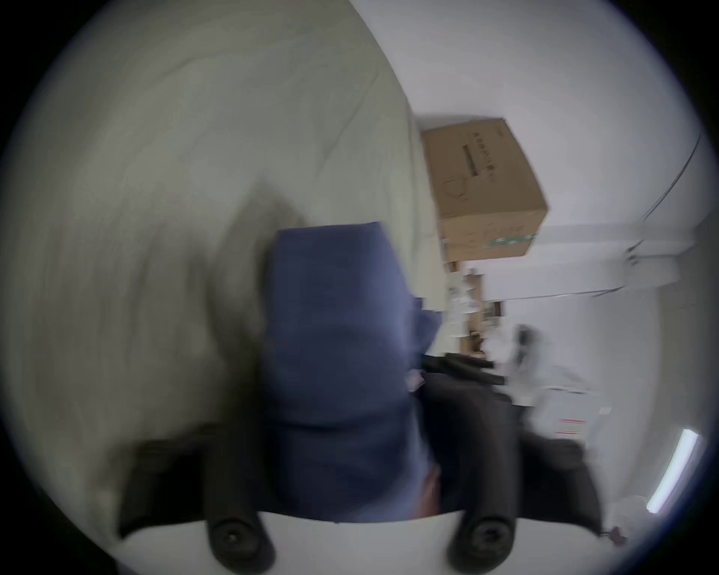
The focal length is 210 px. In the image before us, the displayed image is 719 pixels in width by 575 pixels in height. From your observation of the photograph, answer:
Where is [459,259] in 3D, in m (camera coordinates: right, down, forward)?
(0.588, -0.171, 1.161)

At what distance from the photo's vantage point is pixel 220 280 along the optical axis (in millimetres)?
68

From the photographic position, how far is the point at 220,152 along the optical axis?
6.4 cm

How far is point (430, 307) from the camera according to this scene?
44.0 cm

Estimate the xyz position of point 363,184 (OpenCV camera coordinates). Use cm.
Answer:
(0.3, -9.7, 18.5)

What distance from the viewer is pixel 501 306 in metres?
2.389

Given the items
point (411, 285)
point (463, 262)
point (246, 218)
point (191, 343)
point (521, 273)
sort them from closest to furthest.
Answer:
point (191, 343) < point (246, 218) < point (411, 285) < point (463, 262) < point (521, 273)

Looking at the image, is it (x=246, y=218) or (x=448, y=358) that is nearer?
(x=246, y=218)

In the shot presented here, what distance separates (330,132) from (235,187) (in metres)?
0.110

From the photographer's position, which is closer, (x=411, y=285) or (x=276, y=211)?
(x=276, y=211)

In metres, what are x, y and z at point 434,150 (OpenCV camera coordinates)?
(0.370, -0.682, 0.866)

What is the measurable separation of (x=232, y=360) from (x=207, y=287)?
29 millimetres

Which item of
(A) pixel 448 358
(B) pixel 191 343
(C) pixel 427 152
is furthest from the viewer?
(C) pixel 427 152

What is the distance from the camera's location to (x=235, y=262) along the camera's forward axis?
0.243ft

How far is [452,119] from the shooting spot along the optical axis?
2.689ft

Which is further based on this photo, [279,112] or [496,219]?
[496,219]

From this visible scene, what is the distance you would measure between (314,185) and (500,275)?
281.5 cm

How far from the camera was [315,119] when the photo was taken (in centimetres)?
12.2

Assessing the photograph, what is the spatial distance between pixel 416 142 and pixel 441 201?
27.1cm

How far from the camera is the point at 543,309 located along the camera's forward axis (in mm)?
2112

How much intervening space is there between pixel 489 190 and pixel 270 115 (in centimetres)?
90.7

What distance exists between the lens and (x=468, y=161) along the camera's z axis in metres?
0.774

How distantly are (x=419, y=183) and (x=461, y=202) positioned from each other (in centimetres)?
37.0
